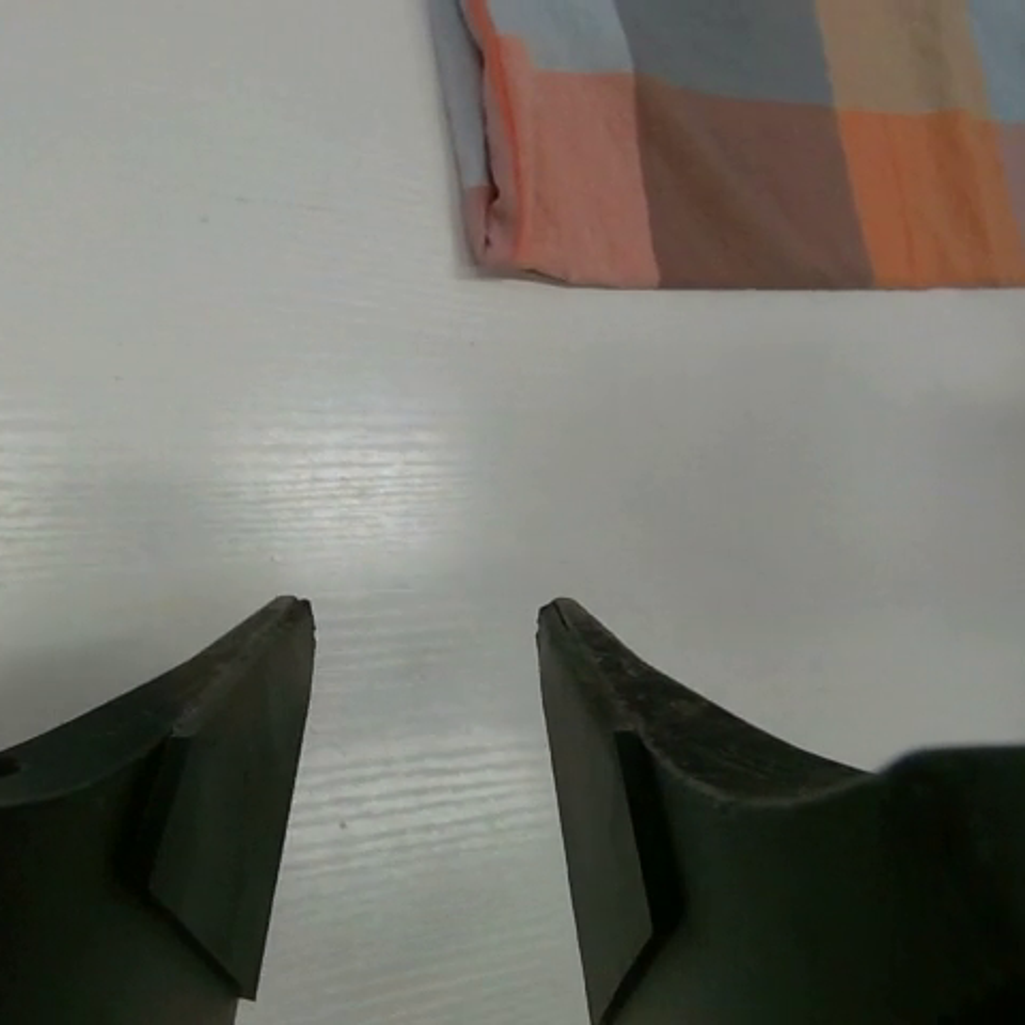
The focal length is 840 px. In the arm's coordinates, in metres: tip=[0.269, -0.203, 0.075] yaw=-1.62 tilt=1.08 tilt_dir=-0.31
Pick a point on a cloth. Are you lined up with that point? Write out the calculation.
Cloth: at (677, 144)
Going straight down, the gripper lands at: (317, 622)
Error right in the image ~ 0.117 m
Error up in the image ~ 0.155 m
Image right, in the arm's axes = (cos(yaw), sin(yaw)) = (cos(-1.62), sin(-1.62)) = (-0.049, -0.999)
Image up, in the arm's axes = (-sin(yaw), cos(yaw)) = (0.999, -0.049)
Move = error right * image right + error up * image up = 0.117 * (-0.049, -0.999) + 0.155 * (0.999, -0.049) = (0.149, -0.124) m
New position = tip + move = (0.269, -0.203) + (0.149, -0.124) = (0.418, -0.327) m
Distance to move = sqrt(0.149**2 + (-0.124)**2) = 0.194 m
Lined up (within 0.02 m)? 0.194 >= 0.02, so no
